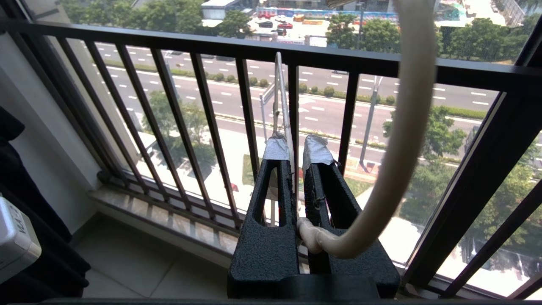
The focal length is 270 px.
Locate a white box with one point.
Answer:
[15, 241]

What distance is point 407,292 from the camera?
0.937 m
